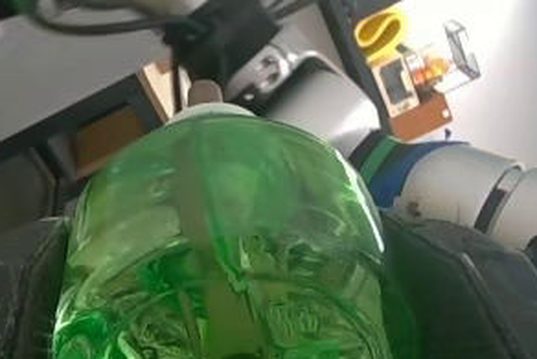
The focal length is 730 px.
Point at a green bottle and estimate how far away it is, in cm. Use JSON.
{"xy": [236, 347], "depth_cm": 8.6}
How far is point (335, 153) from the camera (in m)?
0.105
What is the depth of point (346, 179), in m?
0.098
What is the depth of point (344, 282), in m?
0.082
